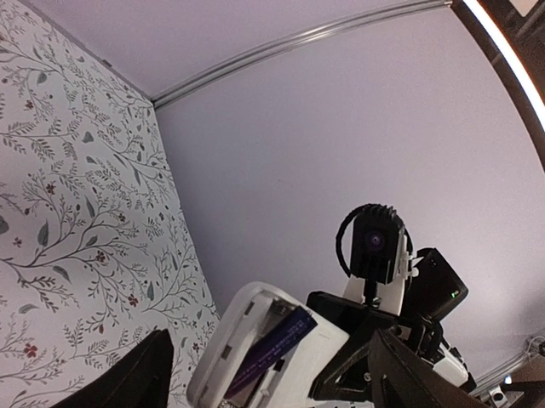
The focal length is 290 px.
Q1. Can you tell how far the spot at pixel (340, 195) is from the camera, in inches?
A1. 25.5 inches

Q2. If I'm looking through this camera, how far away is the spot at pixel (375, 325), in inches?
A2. 6.9 inches

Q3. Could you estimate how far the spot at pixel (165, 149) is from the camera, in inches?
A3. 28.7 inches

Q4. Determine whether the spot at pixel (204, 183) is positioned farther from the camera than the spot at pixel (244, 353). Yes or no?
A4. yes

